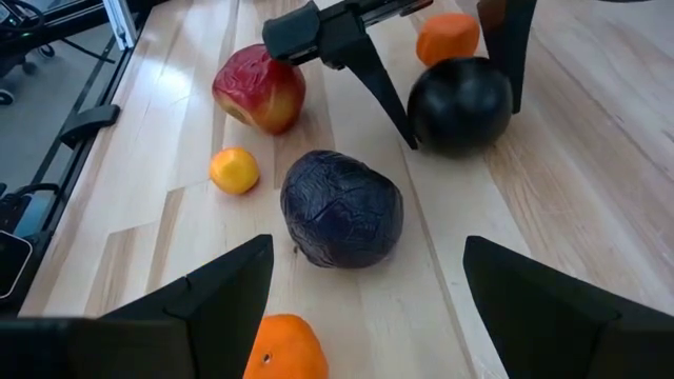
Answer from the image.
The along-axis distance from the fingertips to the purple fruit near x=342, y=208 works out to 0.04 meters.
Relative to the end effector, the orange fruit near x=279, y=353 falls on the left.
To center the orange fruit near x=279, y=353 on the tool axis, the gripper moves 0.03 meters left and 0.06 meters down.
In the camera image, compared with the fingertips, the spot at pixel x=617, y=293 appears lower.
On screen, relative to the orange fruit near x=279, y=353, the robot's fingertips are higher.
